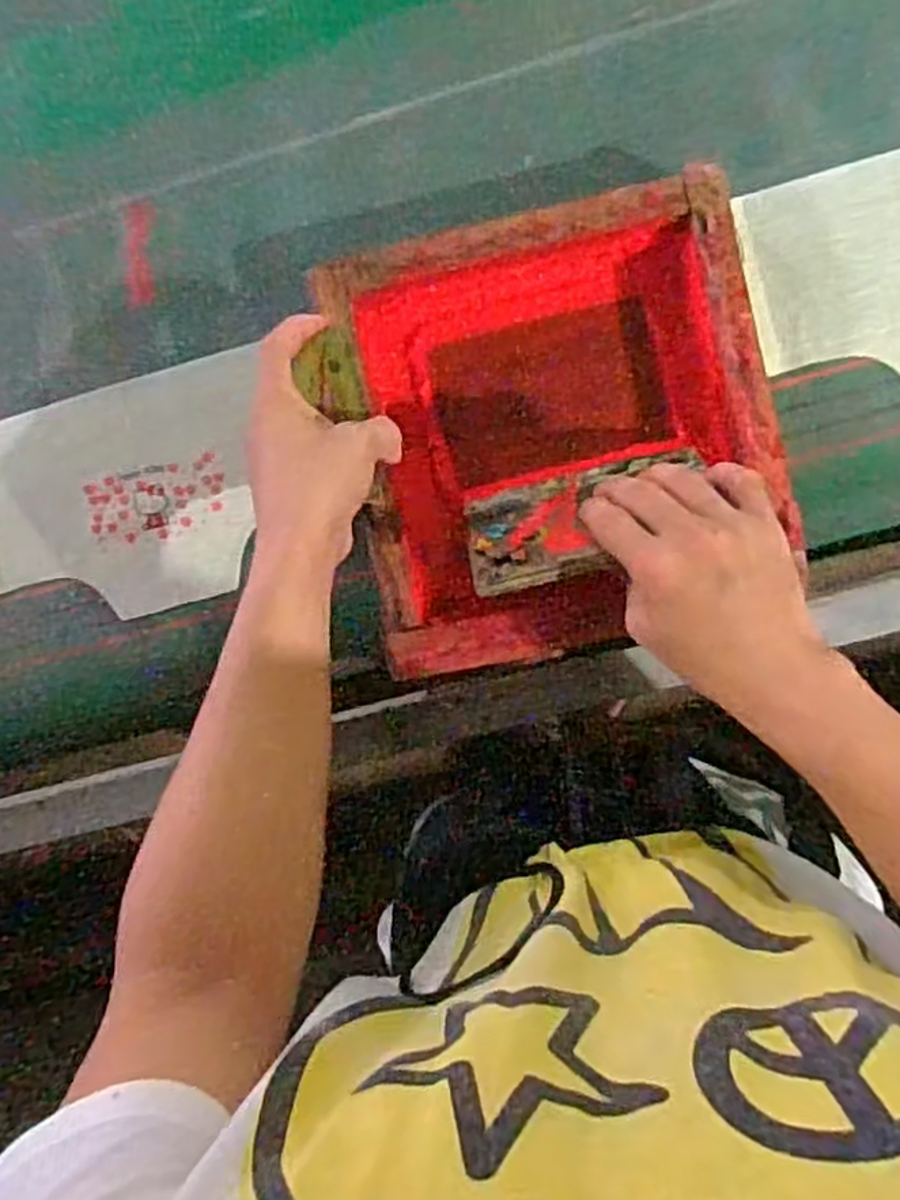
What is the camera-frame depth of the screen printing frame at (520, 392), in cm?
54.3
